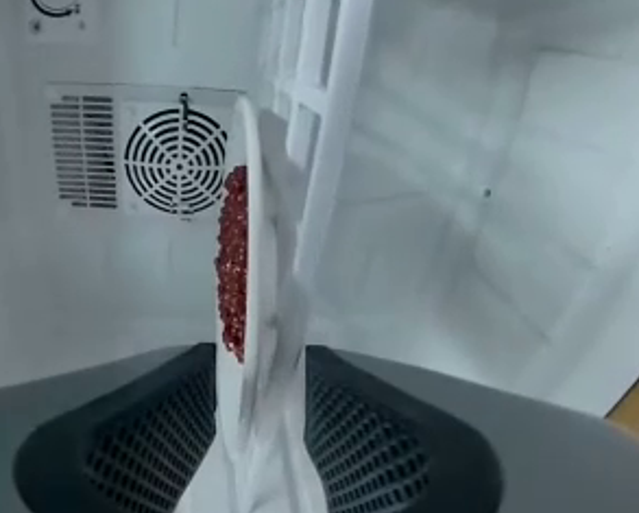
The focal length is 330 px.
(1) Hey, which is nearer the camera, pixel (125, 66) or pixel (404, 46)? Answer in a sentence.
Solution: It's pixel (125, 66).
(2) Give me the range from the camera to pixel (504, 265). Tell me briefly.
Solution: Roughly 0.261 metres from the viewpoint.
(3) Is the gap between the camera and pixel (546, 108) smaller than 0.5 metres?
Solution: Yes
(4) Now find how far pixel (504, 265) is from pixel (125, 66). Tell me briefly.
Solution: 0.315 metres or so.
